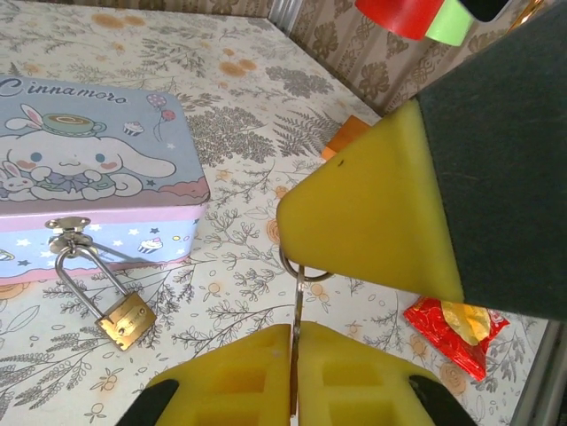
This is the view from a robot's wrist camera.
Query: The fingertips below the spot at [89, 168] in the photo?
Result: yes
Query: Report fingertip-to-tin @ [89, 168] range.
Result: 18.9 cm
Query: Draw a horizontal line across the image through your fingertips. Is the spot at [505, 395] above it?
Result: no
